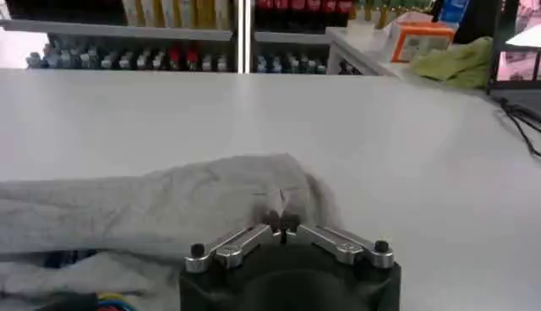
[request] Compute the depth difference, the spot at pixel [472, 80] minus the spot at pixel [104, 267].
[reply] It's 16.7 in farther away.
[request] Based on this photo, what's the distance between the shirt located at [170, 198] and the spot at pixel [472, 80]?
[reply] Straight line: 26.9 in.
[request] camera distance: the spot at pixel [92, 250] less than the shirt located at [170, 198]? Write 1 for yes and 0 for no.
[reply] 1
